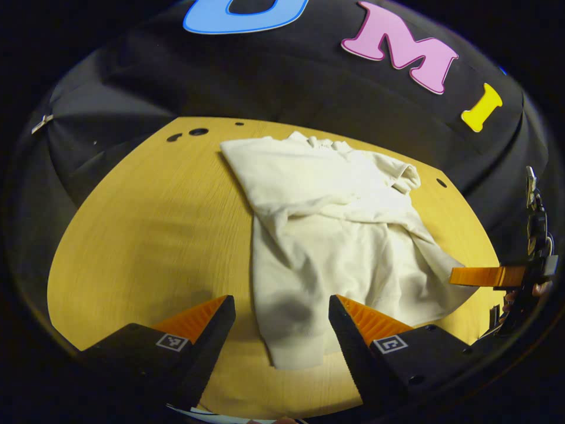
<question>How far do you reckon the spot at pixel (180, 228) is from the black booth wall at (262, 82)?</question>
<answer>0.44 metres</answer>
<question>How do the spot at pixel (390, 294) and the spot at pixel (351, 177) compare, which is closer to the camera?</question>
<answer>The spot at pixel (390, 294)</answer>
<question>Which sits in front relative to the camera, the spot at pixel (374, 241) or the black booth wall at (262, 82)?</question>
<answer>The spot at pixel (374, 241)</answer>
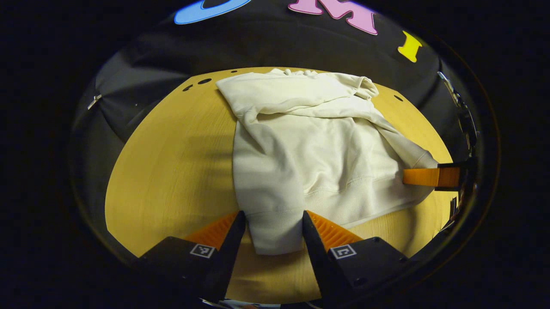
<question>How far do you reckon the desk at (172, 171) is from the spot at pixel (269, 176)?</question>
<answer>0.15 metres</answer>
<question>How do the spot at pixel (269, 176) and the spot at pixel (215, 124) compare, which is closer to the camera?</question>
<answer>The spot at pixel (269, 176)</answer>
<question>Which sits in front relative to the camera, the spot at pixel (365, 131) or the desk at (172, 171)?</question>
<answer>The desk at (172, 171)</answer>
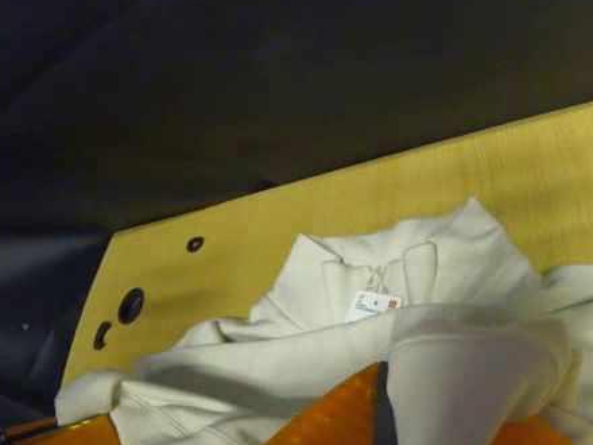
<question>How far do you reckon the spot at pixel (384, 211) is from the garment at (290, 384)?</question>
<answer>0.18 metres</answer>
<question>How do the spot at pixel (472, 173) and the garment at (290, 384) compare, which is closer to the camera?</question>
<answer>The garment at (290, 384)</answer>
